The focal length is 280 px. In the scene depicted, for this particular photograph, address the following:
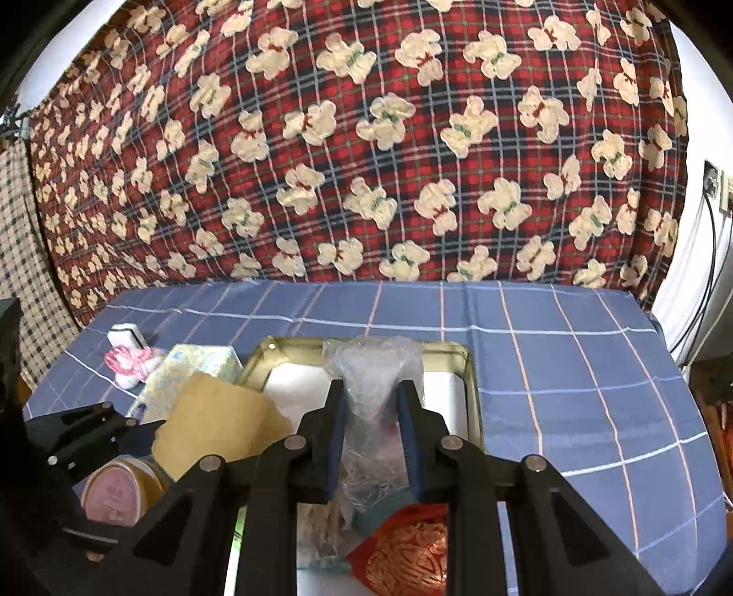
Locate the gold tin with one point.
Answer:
[472, 399]

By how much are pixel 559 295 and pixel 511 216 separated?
14.2 centimetres

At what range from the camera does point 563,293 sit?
14.05 inches

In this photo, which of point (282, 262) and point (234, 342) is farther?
point (282, 262)

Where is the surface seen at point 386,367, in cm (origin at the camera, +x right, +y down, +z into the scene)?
(0.7, 2.2, 11.6)

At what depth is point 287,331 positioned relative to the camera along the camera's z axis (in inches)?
13.92

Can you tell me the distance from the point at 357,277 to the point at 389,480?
0.367 m

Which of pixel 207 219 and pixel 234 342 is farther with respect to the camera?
pixel 207 219

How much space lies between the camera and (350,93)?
0.264m

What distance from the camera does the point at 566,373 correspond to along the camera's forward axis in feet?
0.809

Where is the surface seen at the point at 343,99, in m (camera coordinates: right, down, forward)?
(-0.033, -0.265, 0.270)

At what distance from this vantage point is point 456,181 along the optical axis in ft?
1.068

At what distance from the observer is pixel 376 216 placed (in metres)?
0.376

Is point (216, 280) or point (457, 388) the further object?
point (216, 280)

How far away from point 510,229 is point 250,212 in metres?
0.381

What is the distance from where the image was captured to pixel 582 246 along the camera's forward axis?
32.9cm

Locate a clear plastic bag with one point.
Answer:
[371, 366]

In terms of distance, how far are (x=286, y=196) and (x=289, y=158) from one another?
5.7cm

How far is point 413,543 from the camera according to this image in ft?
0.360
